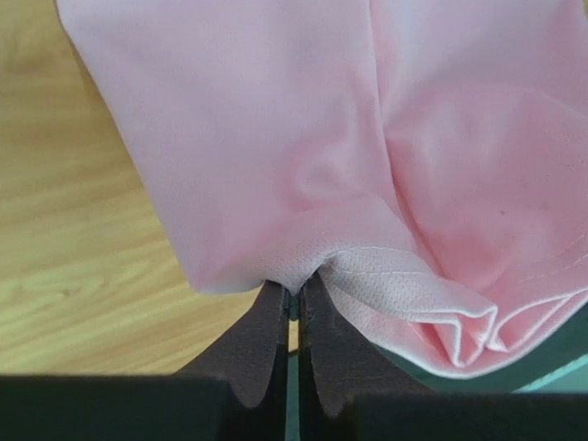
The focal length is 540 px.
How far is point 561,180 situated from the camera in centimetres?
18.6

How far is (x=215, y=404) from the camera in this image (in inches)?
1.30

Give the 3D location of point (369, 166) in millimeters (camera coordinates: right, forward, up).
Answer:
(31, 222, 22)

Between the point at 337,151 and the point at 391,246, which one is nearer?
the point at 391,246

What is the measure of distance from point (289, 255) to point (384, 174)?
105 mm

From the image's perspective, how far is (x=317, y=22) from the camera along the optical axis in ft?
0.67

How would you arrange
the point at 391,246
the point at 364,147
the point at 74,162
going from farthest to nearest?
1. the point at 364,147
2. the point at 74,162
3. the point at 391,246

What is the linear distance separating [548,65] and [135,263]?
0.647ft

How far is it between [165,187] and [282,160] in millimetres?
47

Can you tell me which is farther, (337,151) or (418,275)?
(337,151)

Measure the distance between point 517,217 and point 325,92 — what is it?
0.09m

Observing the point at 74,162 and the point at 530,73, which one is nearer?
the point at 74,162

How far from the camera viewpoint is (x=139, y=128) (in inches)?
7.77

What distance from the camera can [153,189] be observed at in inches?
8.25

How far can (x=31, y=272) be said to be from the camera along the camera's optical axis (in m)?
0.21

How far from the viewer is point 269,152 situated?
0.705ft

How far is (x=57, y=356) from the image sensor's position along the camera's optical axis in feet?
0.77

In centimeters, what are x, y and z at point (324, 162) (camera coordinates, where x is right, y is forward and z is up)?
(1.2, 21.5, 2.3)

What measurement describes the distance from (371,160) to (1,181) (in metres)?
0.14

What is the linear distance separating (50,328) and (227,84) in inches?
4.96

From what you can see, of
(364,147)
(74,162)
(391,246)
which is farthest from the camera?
(364,147)

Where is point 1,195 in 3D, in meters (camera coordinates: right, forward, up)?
(-0.106, 0.195, 0.009)

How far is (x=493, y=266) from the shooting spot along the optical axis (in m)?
0.18
